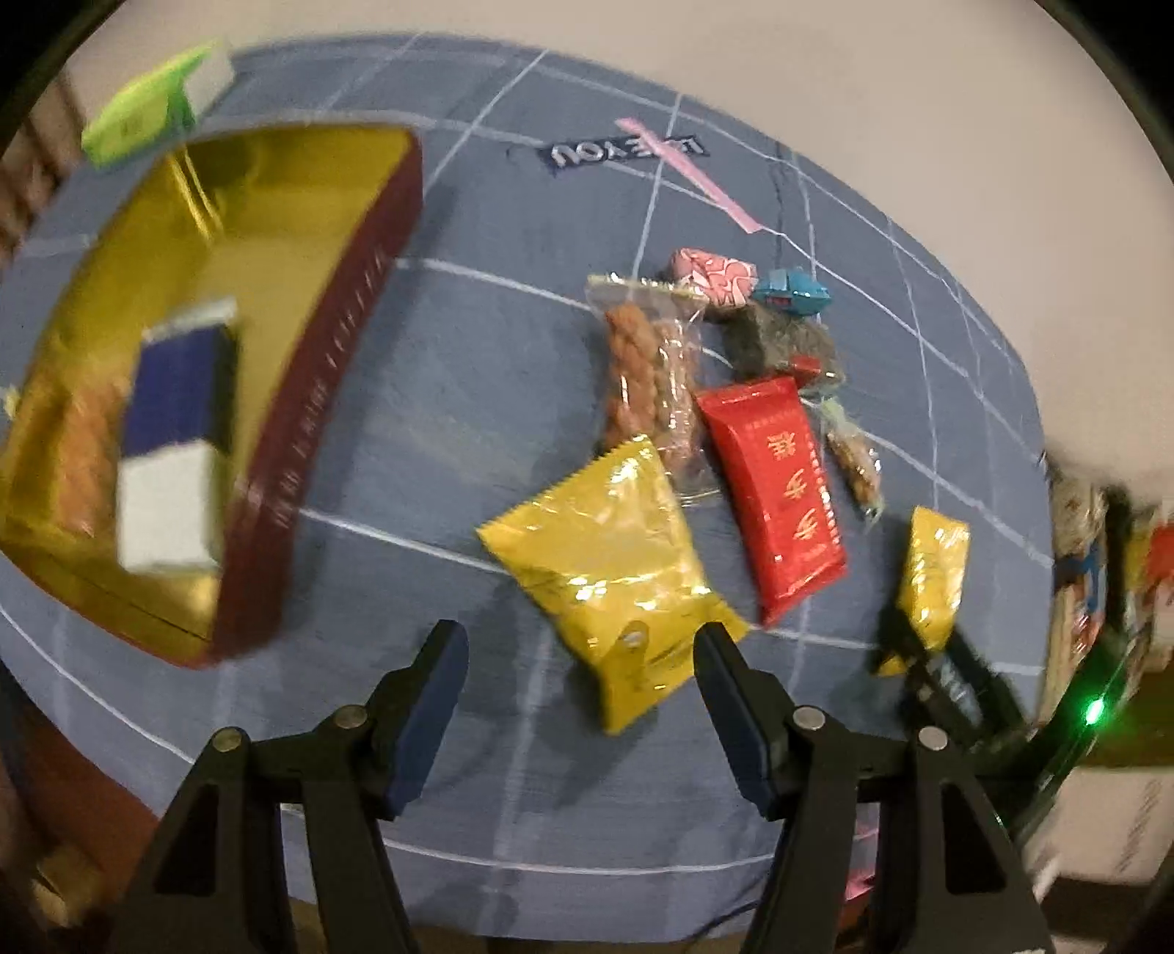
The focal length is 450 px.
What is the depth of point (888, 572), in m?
0.218
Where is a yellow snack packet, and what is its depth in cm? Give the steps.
Position in the image: (601, 548)
Endpoints: (556, 625), (691, 538)
Apparent span = √((691 − 556)² + (625 − 538)²) = 161 px
Actual span ≈ 5.9 cm
Depth = focal length × actual span / apparent span = 450 × 5.9 / 161 = 16.5 cm
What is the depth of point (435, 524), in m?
0.165
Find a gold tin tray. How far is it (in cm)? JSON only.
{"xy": [287, 220], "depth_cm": 16.8}
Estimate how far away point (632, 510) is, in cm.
16.4
